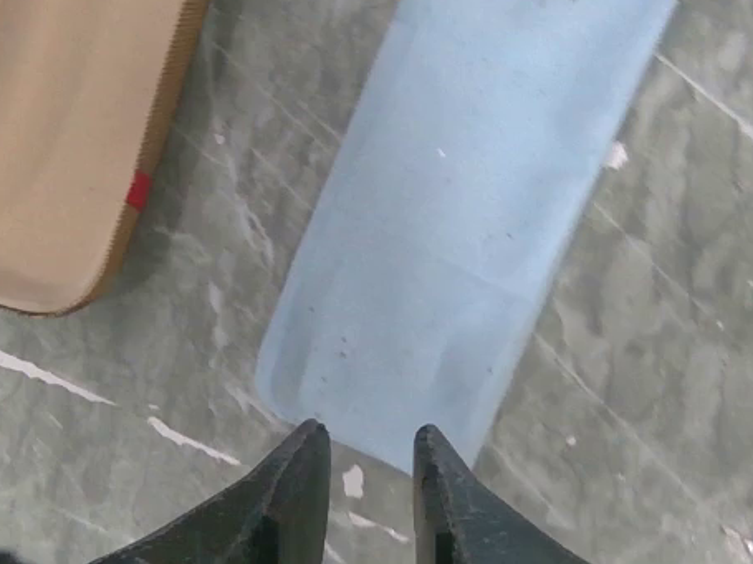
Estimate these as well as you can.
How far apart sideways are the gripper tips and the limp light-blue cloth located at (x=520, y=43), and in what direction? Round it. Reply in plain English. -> The arm's lateral step to align the jaws with the limp light-blue cloth located at (x=520, y=43) is 4 cm right.
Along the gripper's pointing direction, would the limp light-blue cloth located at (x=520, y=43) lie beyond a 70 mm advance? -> Yep.
